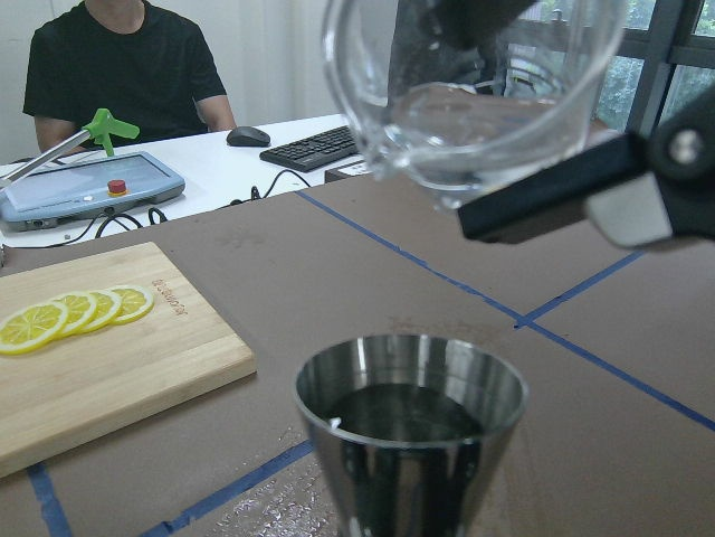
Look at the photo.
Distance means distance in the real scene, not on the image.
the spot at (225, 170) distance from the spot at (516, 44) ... 1.077 meters.
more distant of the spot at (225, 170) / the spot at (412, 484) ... The spot at (225, 170).
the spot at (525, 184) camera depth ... 0.103 meters.
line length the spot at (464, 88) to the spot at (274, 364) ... 0.354 meters.
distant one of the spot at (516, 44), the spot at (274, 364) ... The spot at (274, 364).
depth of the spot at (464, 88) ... 0.100 meters.
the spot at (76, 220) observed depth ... 0.867 meters.
